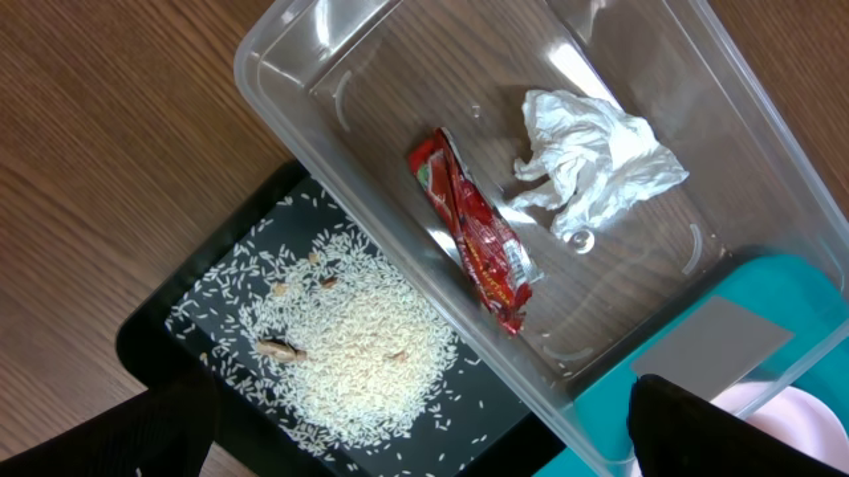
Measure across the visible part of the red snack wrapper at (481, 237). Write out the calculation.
True span ≈ 13.0 cm
Opposite edges: (425, 141), (521, 306)
Span in pixels = √((521 - 425)² + (306 - 141)²) = 191 px
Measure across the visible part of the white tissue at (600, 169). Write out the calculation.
True span ≈ 7.8 cm
Opposite edges: (593, 226), (610, 103)
Span in pixels = √((610 - 593)² + (226 - 103)²) = 124 px
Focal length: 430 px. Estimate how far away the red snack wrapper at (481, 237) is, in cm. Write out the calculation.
Depth = focal length · true span / span in pixels = 430 · 13.0 / 191 = 29.3 cm
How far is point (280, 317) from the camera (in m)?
0.307
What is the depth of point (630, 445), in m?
0.269
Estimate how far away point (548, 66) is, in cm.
28.7
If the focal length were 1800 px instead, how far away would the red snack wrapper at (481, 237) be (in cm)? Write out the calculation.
Depth = focal length · true span / span in pixels = 1800 · 13.0 / 191 = 122.5 cm
